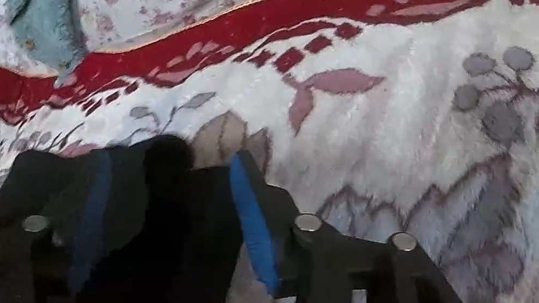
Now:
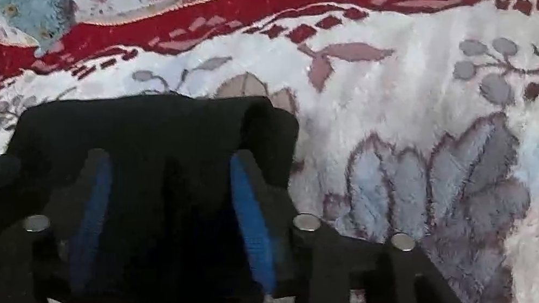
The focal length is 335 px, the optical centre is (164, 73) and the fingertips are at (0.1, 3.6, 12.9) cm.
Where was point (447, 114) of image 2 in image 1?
[438, 159]
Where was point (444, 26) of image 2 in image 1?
[447, 38]
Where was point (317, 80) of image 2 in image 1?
[296, 120]
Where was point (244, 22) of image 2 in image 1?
[236, 47]
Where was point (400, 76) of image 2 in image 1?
[388, 110]
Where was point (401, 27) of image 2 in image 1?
[396, 45]
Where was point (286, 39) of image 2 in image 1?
[272, 68]
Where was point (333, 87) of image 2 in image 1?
[310, 129]
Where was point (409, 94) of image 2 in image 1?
[396, 135]
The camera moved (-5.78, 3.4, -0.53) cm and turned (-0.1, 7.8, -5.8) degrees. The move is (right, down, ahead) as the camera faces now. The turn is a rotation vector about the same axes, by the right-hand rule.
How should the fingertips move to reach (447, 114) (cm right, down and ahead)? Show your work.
Match in image 1: (438, 159)
Lens distortion: too large to triangulate
Depth ≈ 15.6 cm
Right of the camera ≈ 18.2 cm
Down from the camera ≈ 2.6 cm
From the fingertips = (right, down, depth) - fingertips = (18.2, 2.6, 15.6) - (0.1, 3.6, 12.9) = (18.1, -1.0, 2.7) cm
Would closing now pinch that exact spot? no
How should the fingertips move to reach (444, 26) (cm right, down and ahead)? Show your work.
Match in image 1: (447, 38)
Lens distortion: too large to triangulate
Depth ≈ 20.5 cm
Right of the camera ≈ 23.5 cm
Down from the camera ≈ -4.0 cm
From the fingertips = (right, down, depth) - fingertips = (23.5, -4.0, 20.5) - (0.1, 3.6, 12.9) = (23.4, -7.6, 7.6) cm
Would closing now pinch that exact spot? no
